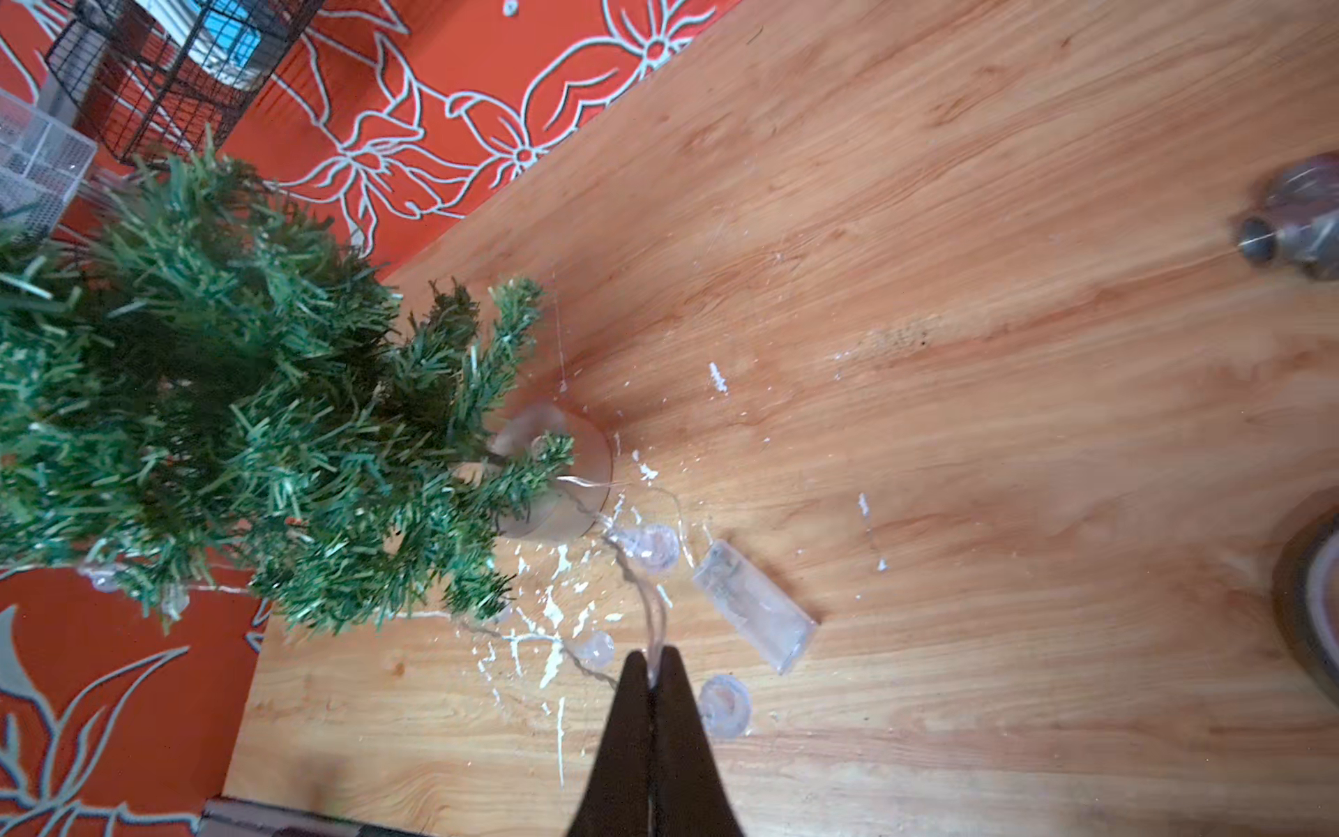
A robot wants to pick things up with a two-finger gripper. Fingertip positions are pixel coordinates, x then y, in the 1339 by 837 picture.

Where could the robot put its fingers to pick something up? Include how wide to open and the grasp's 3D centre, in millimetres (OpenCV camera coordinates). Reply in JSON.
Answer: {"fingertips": [[723, 634], [776, 559]], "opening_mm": 57, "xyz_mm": [60, 113, 300]}

